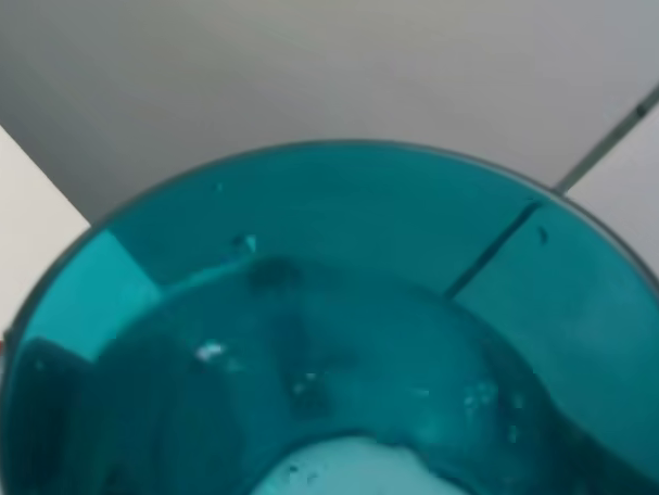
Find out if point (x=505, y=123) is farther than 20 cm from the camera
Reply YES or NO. YES.
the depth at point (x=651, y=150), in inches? 11.3 in.
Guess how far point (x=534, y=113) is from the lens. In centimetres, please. 30.8 cm.
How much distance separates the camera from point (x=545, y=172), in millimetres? 317 mm.
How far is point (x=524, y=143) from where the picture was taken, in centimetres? 31.5 cm.
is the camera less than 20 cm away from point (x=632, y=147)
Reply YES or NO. NO.
